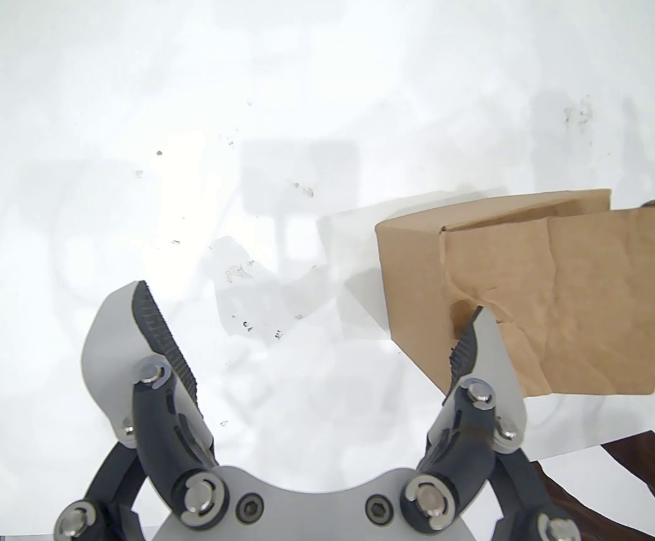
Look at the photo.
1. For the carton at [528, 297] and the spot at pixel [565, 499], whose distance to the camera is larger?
The spot at pixel [565, 499].
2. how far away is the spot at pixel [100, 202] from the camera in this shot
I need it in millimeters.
Approximately 165 mm.
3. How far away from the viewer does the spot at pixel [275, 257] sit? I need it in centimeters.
Approximately 18.8 cm.
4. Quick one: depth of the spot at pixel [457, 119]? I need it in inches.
Approximately 7.6 in.
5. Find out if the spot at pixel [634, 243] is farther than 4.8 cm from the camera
Yes.
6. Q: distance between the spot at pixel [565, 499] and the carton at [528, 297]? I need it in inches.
Approximately 42.9 in.
